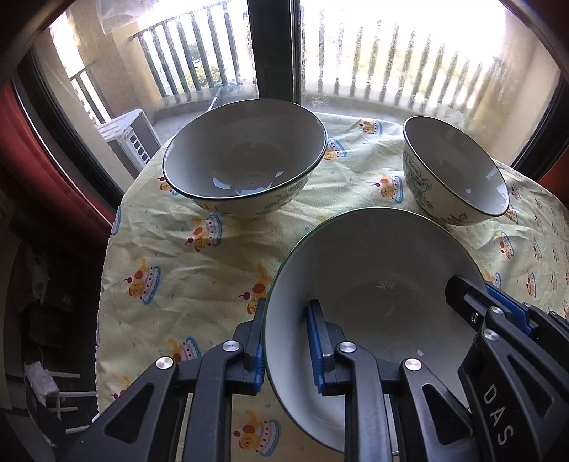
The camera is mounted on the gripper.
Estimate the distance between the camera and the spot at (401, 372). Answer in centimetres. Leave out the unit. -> 6.1
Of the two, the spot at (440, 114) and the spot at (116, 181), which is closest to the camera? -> spot at (116, 181)
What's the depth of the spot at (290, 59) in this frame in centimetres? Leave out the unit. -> 28.4
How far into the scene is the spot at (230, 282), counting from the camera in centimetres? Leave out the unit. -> 17.0
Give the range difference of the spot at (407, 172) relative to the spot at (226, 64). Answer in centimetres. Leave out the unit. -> -116.6
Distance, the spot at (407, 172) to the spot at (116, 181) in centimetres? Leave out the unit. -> 111.3
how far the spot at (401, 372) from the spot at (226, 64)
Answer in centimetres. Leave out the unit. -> 213.3
